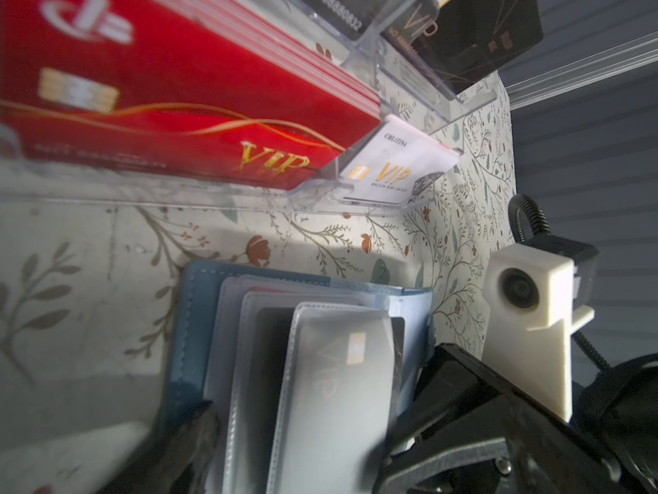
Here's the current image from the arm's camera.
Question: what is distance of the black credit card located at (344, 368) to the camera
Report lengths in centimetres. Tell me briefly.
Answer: Depth: 10.9cm.

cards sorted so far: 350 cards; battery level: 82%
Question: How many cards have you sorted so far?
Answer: I have sorted 350 cards so far.

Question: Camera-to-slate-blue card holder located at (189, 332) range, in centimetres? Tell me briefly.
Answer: I'd say 9.9cm.

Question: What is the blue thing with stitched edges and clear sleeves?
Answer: It is a card holder with plastic pockets.

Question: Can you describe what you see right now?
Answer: I see an open blue card holder with clear sleeves near my gripper on a floral-patterned surface, with red, white and black cards in clear stands behind it.

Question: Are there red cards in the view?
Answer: Yes, there are.

